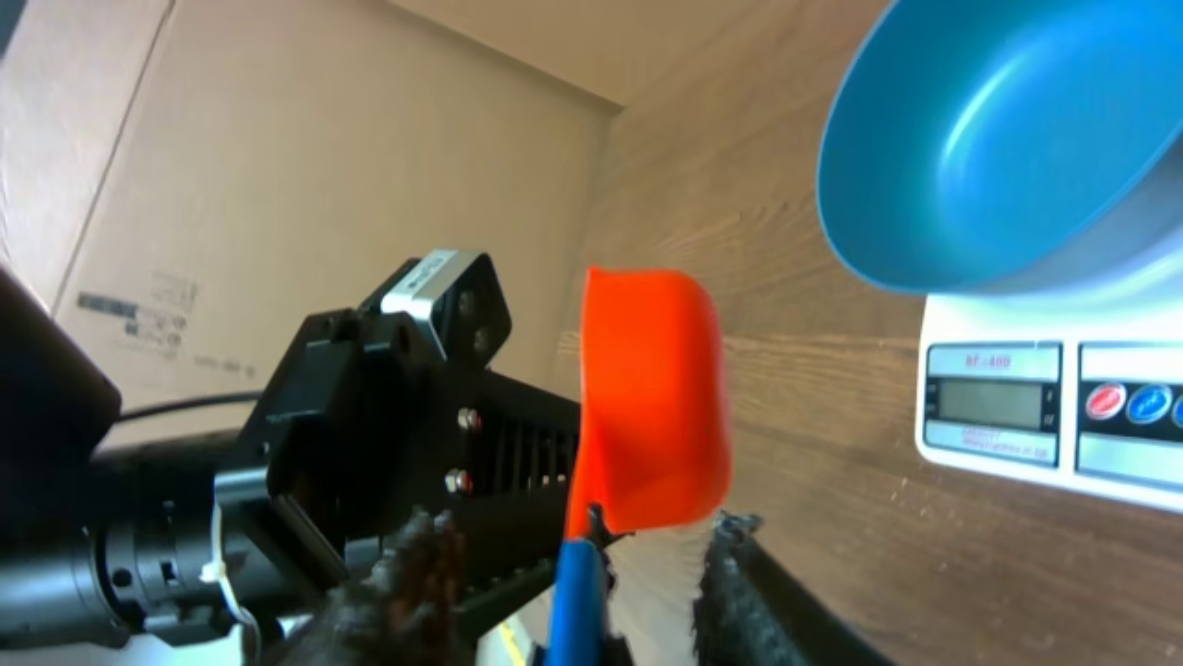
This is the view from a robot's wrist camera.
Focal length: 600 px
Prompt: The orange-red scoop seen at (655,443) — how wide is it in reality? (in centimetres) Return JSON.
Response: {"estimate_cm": 2.8}

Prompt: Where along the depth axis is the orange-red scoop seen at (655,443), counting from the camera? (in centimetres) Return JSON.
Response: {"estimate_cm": 11.1}

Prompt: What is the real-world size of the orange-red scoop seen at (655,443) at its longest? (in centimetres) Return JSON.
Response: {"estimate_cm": 5.3}

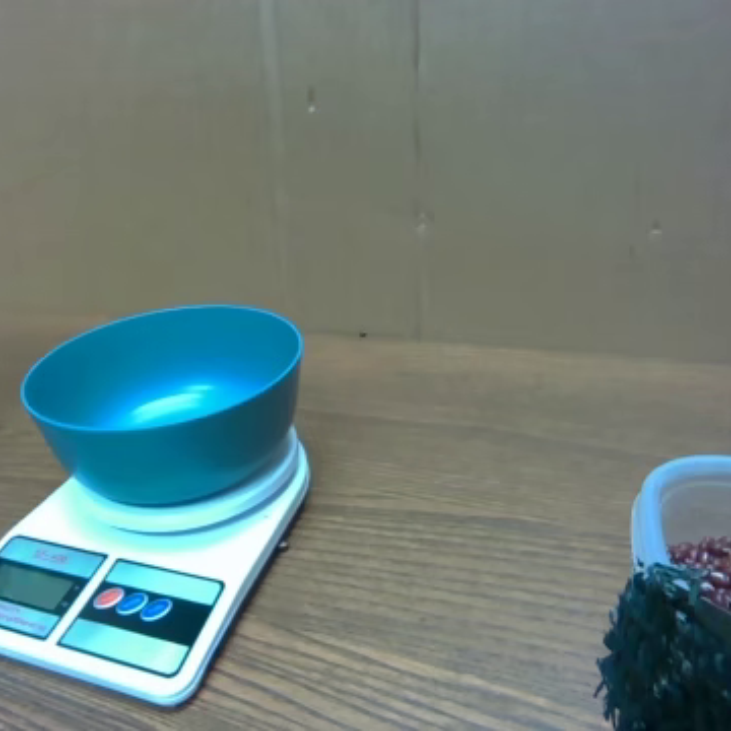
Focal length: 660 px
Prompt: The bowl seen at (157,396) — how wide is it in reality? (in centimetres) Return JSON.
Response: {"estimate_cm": 13.8}

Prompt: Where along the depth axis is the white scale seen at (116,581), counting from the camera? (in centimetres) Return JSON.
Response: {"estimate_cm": 34.7}

